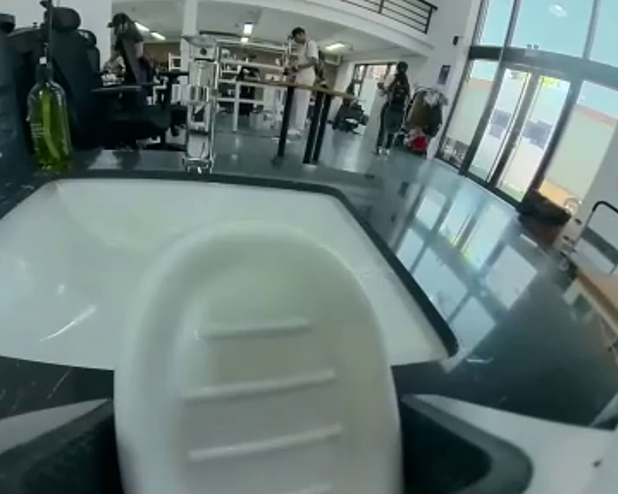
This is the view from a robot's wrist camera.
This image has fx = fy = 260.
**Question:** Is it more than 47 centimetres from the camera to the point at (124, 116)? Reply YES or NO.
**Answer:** YES

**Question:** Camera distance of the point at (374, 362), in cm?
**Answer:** 8.9

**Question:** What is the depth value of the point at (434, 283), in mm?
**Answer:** 249

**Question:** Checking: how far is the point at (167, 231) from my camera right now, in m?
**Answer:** 0.227

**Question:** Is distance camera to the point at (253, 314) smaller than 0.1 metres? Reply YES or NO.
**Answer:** YES

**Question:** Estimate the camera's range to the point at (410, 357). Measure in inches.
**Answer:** 6.3

